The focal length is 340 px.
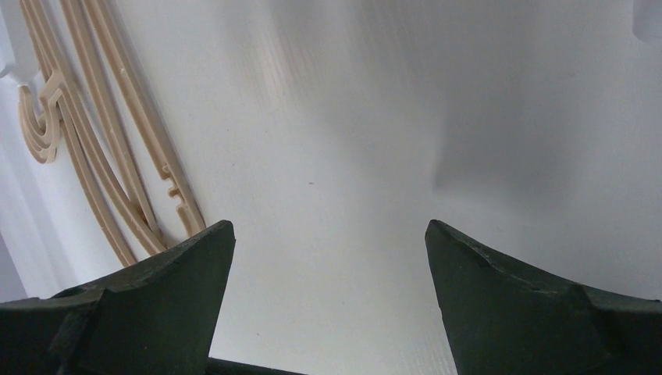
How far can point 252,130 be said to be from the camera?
0.212 m

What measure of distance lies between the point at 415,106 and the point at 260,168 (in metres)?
0.109

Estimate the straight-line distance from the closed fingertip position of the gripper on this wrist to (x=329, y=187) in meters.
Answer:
0.047

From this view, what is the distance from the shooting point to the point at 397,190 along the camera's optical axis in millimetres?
171

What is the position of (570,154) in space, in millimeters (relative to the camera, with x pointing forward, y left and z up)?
(128, -91, 13)

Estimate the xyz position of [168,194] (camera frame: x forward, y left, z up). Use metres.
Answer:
(0.280, 0.138, -0.006)

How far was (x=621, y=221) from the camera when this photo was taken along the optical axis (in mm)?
126

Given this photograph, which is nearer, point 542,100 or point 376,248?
point 542,100

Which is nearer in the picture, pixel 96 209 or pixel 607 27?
pixel 607 27

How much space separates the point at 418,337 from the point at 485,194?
9.2cm

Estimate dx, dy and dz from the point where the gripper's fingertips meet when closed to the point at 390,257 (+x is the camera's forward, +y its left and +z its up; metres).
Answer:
(0.034, -0.033, -0.021)

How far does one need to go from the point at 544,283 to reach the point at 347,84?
12.5cm

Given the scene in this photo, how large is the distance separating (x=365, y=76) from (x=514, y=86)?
0.216ft

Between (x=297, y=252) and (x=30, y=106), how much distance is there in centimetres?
37.5

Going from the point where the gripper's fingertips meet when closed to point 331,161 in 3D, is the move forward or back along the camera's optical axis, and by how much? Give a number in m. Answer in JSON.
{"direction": "forward", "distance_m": 0.038}

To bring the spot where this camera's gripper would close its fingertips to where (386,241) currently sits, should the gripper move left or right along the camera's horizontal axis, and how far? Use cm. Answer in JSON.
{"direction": "right", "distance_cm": 3.0}

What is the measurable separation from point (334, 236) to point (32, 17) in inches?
14.36

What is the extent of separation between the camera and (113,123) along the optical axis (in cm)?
28.8

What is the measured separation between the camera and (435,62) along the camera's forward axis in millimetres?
146

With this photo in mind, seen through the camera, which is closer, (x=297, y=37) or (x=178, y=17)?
(x=297, y=37)

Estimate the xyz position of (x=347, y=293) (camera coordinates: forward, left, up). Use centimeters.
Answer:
(20.8, -0.8, -6.5)

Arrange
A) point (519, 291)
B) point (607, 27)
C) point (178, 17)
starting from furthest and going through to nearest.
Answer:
point (178, 17) → point (607, 27) → point (519, 291)

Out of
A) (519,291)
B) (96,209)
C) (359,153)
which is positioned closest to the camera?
(519,291)

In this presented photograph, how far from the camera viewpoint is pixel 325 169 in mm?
191

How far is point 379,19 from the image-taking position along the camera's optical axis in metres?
0.153

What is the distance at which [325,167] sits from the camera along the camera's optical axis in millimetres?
191

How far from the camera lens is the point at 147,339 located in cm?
7.8
